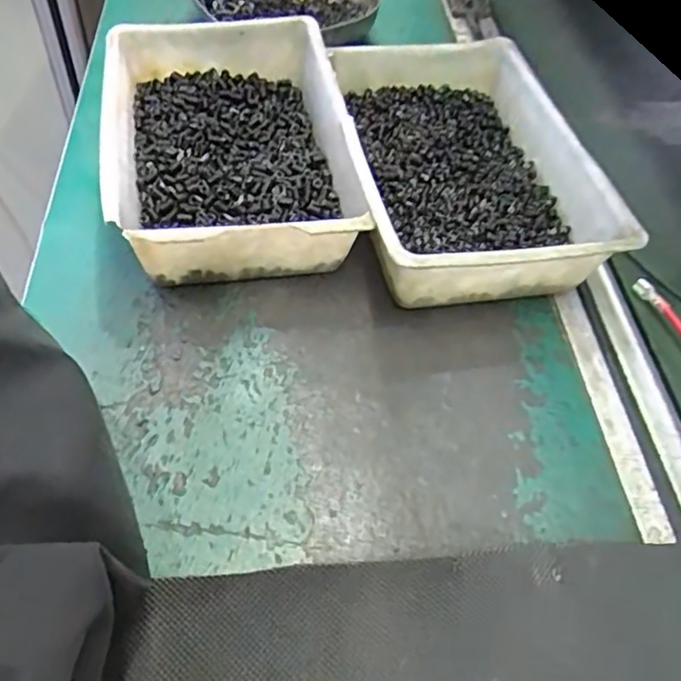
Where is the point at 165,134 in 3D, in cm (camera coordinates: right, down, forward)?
(-10.8, -12.6, 36.8)

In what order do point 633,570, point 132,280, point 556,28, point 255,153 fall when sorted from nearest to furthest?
point 633,570, point 132,280, point 255,153, point 556,28

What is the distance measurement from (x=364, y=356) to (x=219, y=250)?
0.094m

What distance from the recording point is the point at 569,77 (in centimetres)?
54.4

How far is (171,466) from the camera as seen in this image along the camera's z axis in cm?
28.2

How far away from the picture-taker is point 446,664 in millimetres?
241

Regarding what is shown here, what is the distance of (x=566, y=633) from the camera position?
0.822 feet

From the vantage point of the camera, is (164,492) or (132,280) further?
(132,280)

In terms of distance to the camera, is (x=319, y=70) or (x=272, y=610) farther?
(x=319, y=70)

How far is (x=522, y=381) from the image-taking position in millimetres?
319

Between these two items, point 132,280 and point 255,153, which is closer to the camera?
point 132,280

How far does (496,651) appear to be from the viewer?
0.244 meters

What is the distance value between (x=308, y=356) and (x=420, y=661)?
149 millimetres

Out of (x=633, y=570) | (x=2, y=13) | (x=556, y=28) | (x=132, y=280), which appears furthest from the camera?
(x=2, y=13)

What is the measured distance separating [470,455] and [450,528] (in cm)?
3.8

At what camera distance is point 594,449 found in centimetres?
30.3

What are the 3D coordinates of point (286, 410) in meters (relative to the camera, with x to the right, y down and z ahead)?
(-0.027, 0.034, 0.302)

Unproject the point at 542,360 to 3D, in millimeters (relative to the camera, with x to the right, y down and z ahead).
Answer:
(108, 11, 327)

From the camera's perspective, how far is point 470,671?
24.0 cm

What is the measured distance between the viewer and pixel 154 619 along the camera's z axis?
0.238 metres

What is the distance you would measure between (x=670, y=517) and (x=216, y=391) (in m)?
0.222

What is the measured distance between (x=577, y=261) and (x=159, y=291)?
8.77 inches

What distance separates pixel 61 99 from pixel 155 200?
1.565 feet
